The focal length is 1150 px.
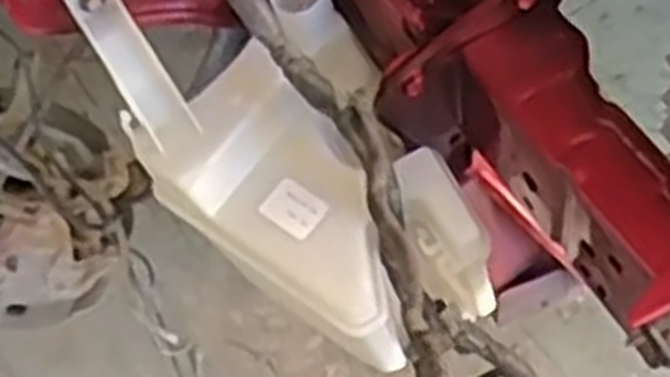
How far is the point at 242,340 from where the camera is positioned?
5.162 ft

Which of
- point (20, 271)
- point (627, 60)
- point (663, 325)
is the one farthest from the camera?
point (627, 60)

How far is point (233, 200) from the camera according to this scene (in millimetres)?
747

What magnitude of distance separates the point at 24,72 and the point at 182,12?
0.643 metres

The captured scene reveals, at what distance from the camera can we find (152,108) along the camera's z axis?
0.747 meters

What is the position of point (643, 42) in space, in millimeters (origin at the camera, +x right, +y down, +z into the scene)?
(476, -225, 1752)

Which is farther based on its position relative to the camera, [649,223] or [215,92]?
[215,92]

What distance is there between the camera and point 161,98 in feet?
2.455

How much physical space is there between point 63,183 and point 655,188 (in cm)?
81.8

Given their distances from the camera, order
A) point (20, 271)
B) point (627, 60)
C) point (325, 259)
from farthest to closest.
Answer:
point (627, 60) → point (20, 271) → point (325, 259)

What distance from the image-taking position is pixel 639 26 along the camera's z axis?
1.770 meters

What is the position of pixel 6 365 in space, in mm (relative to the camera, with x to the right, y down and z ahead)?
(-448, 242, 1613)

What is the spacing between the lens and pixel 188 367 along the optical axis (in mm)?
1301

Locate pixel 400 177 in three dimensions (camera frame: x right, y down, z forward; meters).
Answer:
(0.042, -0.007, 0.735)

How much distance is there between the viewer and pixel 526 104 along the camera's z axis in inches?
27.93

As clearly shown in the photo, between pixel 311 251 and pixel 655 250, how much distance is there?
0.219m

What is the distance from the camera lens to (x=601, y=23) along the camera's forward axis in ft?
5.847

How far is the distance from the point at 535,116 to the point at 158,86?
0.241 m

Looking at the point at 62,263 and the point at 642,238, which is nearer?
the point at 642,238

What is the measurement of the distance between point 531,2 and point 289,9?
0.158m

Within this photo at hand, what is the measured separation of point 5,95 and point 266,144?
2.322 ft

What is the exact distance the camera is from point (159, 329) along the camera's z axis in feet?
3.910

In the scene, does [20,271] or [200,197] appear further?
[20,271]
